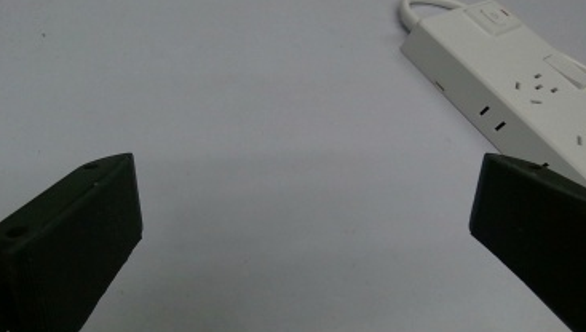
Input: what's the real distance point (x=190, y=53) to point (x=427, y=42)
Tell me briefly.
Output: From point (x=190, y=53) to point (x=427, y=42) it is 14.9 cm.
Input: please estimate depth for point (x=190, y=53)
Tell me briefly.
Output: The range from the camera to point (x=190, y=53) is 19.8 cm.
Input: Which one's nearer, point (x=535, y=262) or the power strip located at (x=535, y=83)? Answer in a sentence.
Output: From the camera's viewpoint, the closer of point (x=535, y=262) and the power strip located at (x=535, y=83) is point (x=535, y=262).
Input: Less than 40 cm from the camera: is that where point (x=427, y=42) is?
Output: Yes.
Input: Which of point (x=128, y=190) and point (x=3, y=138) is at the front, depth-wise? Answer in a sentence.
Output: Measured from the camera, the closer of point (x=128, y=190) and point (x=3, y=138) is point (x=128, y=190).
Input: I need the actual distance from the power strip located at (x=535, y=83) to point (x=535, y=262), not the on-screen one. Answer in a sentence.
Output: A string stretched from the power strip located at (x=535, y=83) to point (x=535, y=262) would measure 18.2 cm.
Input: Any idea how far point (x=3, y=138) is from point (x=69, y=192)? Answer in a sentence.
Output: In the real scene, point (x=3, y=138) and point (x=69, y=192) are separated by 11.4 cm, point to point.
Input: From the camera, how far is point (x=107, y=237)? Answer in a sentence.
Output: In this image, the depth of point (x=107, y=237) is roughly 7.5 cm.
